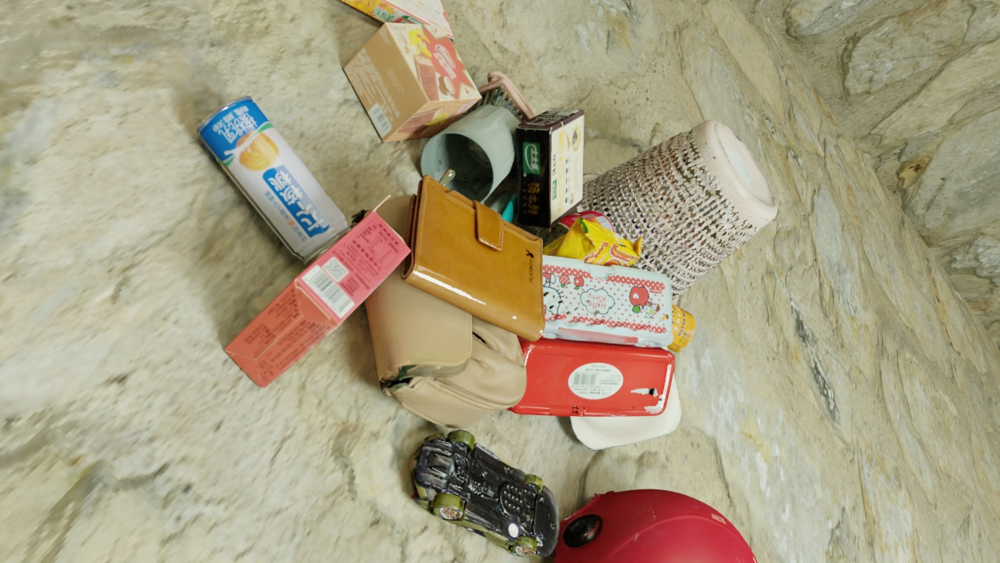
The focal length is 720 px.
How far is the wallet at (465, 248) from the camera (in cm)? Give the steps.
Edges: (424, 176), (537, 339)
Physical span ~ 16.5 cm
Span in pixels = sqrt((537 - 424)**2 + (339 - 176)**2) = 198 px
Depth = focal length * physical span / span in pixels = 720 * 16.5 / 198 = 60.0 cm
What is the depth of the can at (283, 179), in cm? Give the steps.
Edges: (216, 110), (328, 248)
Physical span ~ 14.4 cm
Span in pixels = sqrt((328 - 216)**2 + (248 - 110)**2) = 178 px
Depth = focal length * physical span / span in pixels = 720 * 14.4 / 178 = 58.2 cm
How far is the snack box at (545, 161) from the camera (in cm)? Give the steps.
Edges: (550, 109), (548, 227)
Physical span ~ 13.2 cm
Span in pixels = sqrt((550 - 548)**2 + (227 - 109)**2) = 118 px
Depth = focal length * physical span / span in pixels = 720 * 13.2 / 118 = 80.5 cm
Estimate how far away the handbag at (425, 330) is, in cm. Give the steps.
Edges: (378, 212), (520, 400)
Physical span ~ 20.6 cm
Span in pixels = sqrt((520 - 378)**2 + (400 - 212)**2) = 236 px
Depth = focal length * physical span / span in pixels = 720 * 20.6 / 236 = 62.8 cm
